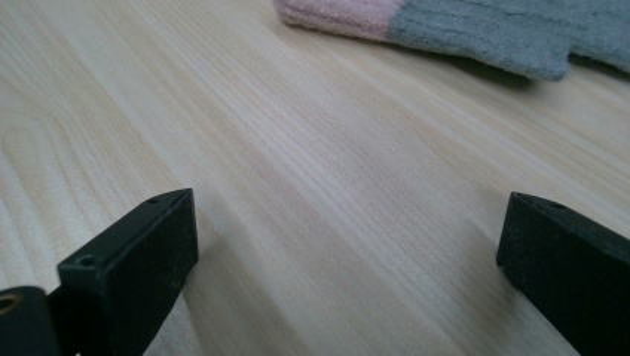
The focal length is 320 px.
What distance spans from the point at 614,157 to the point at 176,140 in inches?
6.28

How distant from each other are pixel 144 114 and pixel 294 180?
0.066 metres

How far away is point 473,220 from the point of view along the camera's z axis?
10.5 cm

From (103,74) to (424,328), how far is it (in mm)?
154

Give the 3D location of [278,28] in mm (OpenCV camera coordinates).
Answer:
(-16, -68, 147)

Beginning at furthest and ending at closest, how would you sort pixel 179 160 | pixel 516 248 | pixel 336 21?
pixel 336 21 > pixel 179 160 > pixel 516 248

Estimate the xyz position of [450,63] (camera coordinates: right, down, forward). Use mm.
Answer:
(58, -49, 137)

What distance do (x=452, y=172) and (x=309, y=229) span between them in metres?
0.054

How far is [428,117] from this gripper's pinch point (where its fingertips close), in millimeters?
47

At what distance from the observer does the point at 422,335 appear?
0.090 metres

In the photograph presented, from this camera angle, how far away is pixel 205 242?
0.334 ft

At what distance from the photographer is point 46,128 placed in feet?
0.401

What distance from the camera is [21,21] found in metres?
0.151

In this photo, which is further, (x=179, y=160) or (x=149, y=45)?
(x=149, y=45)

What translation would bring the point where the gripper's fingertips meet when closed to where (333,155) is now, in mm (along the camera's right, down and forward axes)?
(-2, -15, 4)

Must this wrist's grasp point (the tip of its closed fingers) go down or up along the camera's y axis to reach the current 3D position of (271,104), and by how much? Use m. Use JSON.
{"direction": "up", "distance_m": 0.035}

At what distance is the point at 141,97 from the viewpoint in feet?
0.423

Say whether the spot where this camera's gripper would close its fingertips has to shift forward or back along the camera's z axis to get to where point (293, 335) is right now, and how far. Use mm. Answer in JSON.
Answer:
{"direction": "back", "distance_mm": 23}

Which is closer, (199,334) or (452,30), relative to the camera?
(199,334)

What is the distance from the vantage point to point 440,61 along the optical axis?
0.451ft

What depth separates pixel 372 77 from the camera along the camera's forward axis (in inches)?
5.25

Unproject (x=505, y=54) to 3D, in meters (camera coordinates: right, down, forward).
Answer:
(0.072, -0.046, 0.120)

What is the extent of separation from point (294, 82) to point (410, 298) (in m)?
0.091

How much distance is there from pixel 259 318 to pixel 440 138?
87 mm

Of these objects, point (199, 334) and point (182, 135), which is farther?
point (182, 135)

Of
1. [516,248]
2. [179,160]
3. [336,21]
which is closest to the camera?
[516,248]

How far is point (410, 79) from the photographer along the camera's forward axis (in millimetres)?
133
